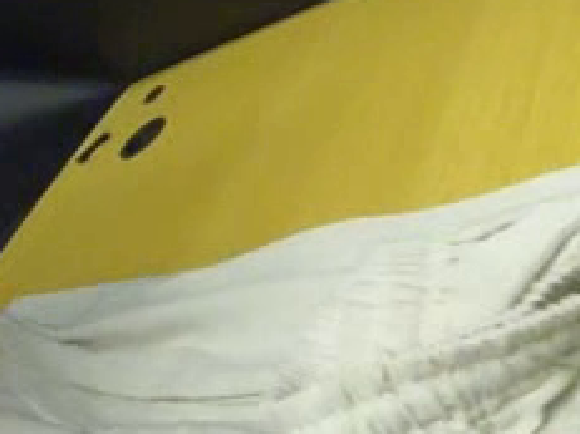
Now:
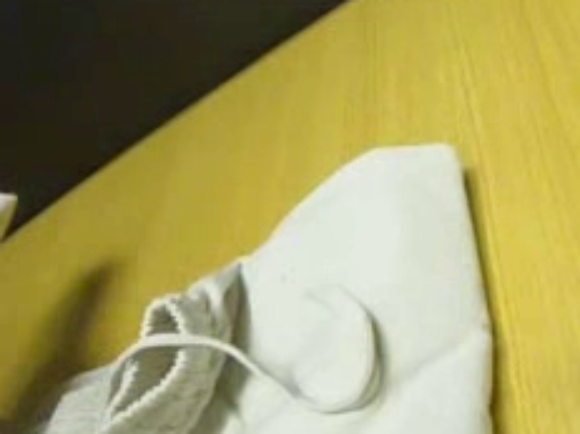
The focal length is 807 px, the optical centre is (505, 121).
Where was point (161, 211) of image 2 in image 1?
[491, 39]
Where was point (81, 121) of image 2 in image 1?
out of view
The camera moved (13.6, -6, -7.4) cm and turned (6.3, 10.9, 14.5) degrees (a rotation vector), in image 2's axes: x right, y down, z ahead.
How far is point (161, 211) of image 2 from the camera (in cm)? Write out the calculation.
Same point in image 1: (491, 39)
Lens distortion: too large to triangulate
Depth by eye ≈ 51.4 cm
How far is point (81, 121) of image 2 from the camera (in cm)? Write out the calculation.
Same point in image 1: out of view, so can't triangulate
Depth by eye ≈ 60.8 cm
